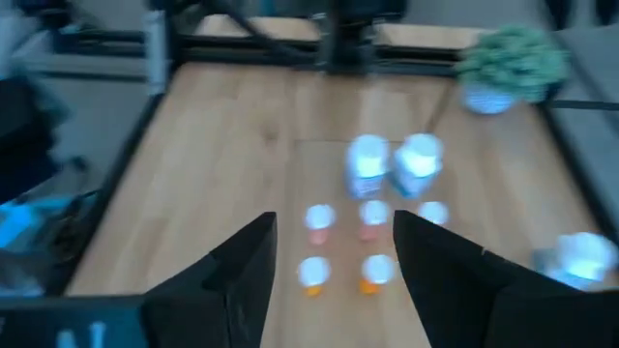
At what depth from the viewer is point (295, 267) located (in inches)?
14.53

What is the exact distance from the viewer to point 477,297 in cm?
6.3

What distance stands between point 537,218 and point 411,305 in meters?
0.266

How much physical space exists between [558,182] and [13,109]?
1249mm

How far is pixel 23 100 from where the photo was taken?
0.848 meters

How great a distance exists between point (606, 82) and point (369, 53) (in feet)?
7.102

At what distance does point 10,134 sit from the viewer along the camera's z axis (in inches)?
30.06

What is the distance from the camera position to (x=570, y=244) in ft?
1.170

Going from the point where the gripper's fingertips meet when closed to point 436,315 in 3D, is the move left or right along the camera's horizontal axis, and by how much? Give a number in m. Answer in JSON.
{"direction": "right", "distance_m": 0.022}

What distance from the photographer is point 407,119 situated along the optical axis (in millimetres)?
579

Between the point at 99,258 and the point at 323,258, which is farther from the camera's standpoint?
the point at 99,258

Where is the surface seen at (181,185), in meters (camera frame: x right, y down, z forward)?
(-0.202, 0.020, 0.488)

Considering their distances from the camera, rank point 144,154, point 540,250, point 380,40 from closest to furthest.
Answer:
point 540,250 < point 144,154 < point 380,40

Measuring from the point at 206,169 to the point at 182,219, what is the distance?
0.093 meters

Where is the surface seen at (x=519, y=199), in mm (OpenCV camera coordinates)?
(327, 42, 477)

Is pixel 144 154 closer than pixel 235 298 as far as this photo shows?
No

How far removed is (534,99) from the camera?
515 mm

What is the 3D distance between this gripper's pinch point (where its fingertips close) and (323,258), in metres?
0.280

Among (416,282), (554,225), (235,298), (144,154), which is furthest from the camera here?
(144,154)

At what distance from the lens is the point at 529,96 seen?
513 millimetres

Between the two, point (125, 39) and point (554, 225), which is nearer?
point (554, 225)

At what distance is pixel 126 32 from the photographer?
2.318ft

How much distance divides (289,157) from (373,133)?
158 mm

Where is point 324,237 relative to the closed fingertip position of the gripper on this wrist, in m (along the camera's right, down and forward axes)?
(0.008, 0.062, 0.275)

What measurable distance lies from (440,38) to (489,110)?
0.265 metres

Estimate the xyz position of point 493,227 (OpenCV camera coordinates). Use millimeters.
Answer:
(269, 81, 450)

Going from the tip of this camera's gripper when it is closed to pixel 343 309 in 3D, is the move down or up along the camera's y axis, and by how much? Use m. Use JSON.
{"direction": "down", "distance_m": 0.134}
